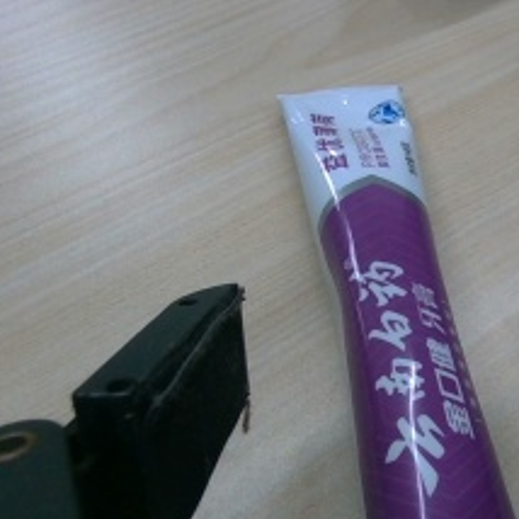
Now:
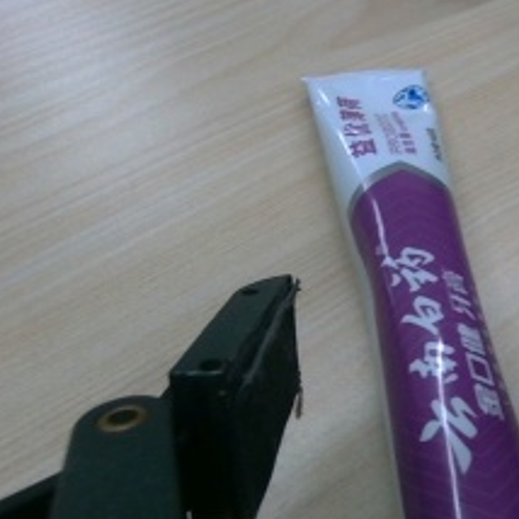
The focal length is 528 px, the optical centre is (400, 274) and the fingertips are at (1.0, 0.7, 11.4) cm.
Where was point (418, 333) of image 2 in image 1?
[385, 348]
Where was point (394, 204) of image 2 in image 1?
[364, 218]
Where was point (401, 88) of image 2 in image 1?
[376, 104]
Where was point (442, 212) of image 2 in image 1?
[415, 225]
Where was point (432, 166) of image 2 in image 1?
[406, 180]
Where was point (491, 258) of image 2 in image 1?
[468, 271]
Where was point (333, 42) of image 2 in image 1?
[311, 61]
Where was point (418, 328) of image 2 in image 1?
[384, 343]
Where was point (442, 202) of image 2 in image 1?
[415, 215]
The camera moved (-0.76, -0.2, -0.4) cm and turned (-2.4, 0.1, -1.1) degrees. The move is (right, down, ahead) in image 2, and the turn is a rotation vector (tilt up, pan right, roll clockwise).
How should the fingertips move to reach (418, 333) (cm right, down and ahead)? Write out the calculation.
Match in image 1: (385, 348)
Lens distortion: small
Corrected for the turn = (385, 348) rotated by (2.4, -0.1, 1.1) degrees = (383, 325)
Shift in x = 383 − 418 = -35 px
Pixels from centre = 383 − 400 = -17 px
Depth = (focal length × move right − pixels from centre × move ahead) / shift = (528 × (-0.76) − (-17) × (-0.4)) / (-35) = (-401.28 − 6.8) / (-35) = -408.08 / (-35) = 11.7 cm
Right of the camera = (x − centre x) × depth / focal length = (418 − 400) × 11.7 / 528 = 0.4 cm
Down from the camera = (y − centre y) × depth / focal length = (333 − 274) × 11.7 / 528 = 1.3 cm
From the fingertips = (right, down, depth) − fingertips = (0.4, 1.3, 11.7) − (1.0, 0.7, 11.4) = (-0.6, 0.6, 0.3) cm
Would closing now pinch that exact spot? yes
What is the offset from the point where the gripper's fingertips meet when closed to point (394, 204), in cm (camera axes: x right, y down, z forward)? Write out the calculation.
Match in image 1: (364, 218)
Lens distortion: small
Corrected for the turn = (364, 218) rotated by (2.4, -0.1, 1.1) degrees = (364, 195)
Shift in x = 364 − 394 = -30 px
Pixels from centre = 364 − 400 = -36 px
Depth = (focal length × move right − pixels from centre × move ahead) / shift = (528 × (-0.76) − (-36) × (-0.4)) / (-30) = (-401.28 − 14.4) / (-30) = -415.68 / (-30) = 13.9 cm
Right of the camera = (x − centre x) × depth / focal length = (394 − 400) × 13.9 / 528 = -0.2 cm
Down from the camera = (y − centre y) × depth / focal length = (204 − 274) × 13.9 / 528 = -1.8 cm
From the fingertips = (right, down, depth) − fingertips = (-0.2, -1.8, 13.9) − (1.0, 0.7, 11.4) = (-1.2, -2.5, 2.5) cm
Would closing now pinch that exact spot? no
